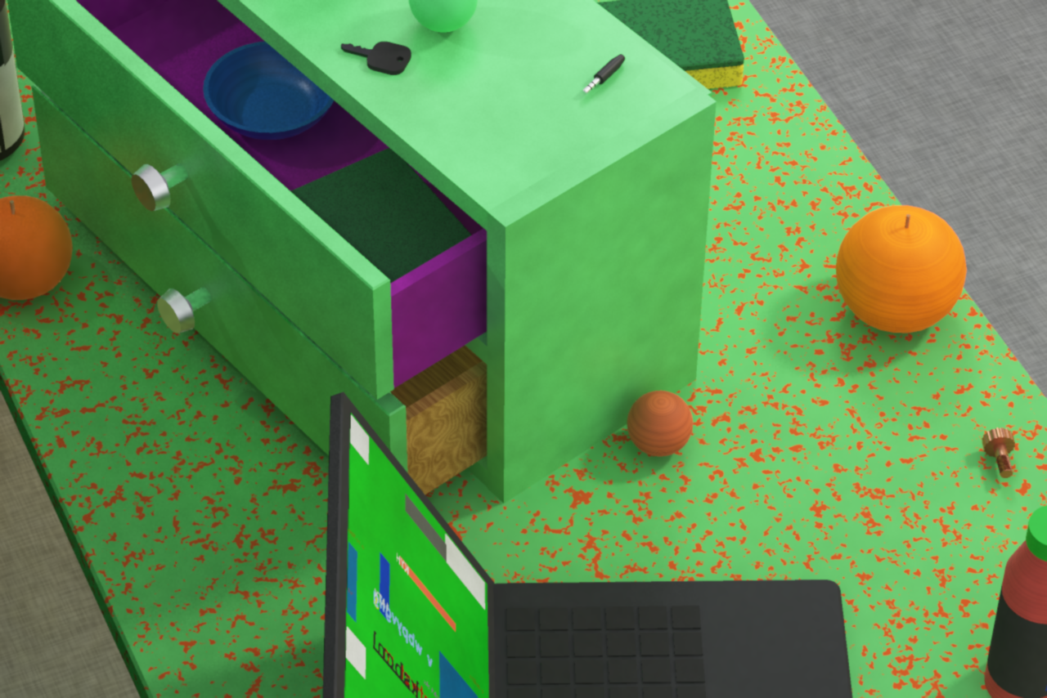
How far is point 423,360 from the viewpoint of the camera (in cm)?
179.8

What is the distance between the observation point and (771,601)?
1.84 metres

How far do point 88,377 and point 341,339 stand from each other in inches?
9.74

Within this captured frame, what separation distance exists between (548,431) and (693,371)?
4.79 inches

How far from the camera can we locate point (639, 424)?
1903mm

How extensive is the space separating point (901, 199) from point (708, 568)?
1.49m

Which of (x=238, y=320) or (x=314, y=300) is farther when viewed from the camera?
(x=238, y=320)

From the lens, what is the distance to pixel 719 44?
2139 millimetres

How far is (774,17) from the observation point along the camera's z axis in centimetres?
349.6

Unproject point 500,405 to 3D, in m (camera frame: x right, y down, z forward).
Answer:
(-0.013, 0.033, 1.840)

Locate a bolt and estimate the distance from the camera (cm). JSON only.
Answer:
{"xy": [999, 449], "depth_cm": 191.6}

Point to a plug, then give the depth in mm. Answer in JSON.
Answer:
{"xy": [605, 73], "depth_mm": 1802}

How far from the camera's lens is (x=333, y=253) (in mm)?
1739

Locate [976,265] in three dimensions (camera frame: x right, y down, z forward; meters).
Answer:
(0.461, -0.085, 3.244)

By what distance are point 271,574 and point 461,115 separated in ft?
0.97

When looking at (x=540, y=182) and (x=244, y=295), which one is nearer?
(x=540, y=182)

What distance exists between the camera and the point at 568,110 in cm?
179.0

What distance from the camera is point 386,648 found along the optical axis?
1.66 metres
